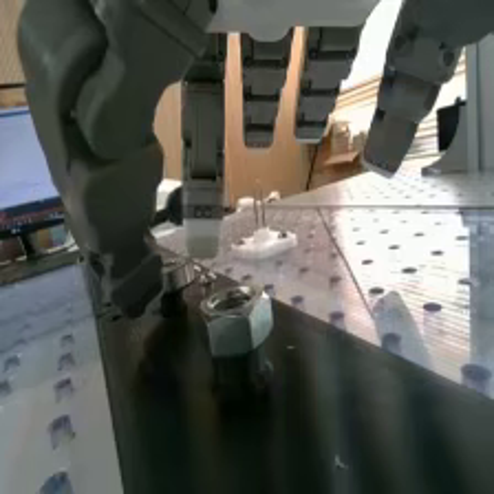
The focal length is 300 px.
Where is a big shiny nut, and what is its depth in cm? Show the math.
Pixel: (239, 320)
Endpoints: (232, 287), (246, 354)
Span in pixels = sqrt((246 - 232)**2 + (354 - 287)**2) = 68 px
Real span ~ 1.8 cm
Distance = focal length * real span / span in pixels = 300 * 1.8 / 68 = 7.9 cm
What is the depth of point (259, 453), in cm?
6.2
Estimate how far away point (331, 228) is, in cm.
24.8
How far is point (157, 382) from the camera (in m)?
0.093
